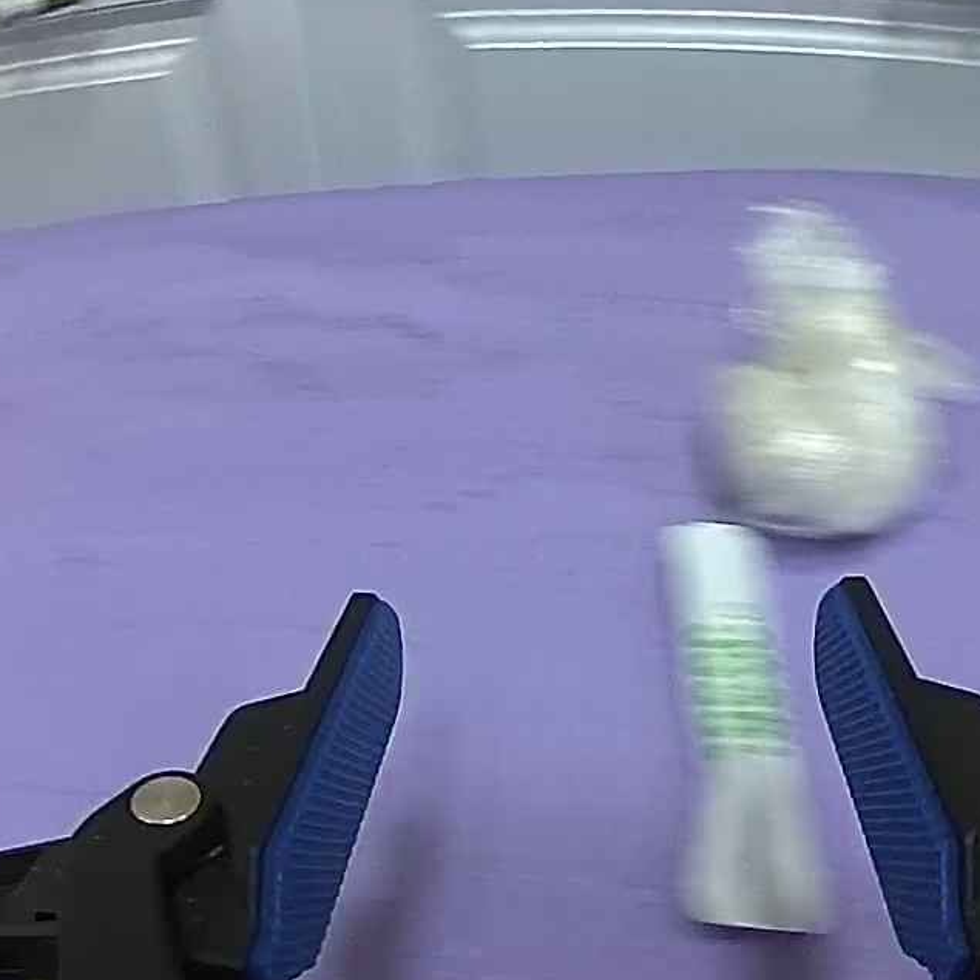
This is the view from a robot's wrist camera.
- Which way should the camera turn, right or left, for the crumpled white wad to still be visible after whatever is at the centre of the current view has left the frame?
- Right.
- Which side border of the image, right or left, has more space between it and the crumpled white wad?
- Left.
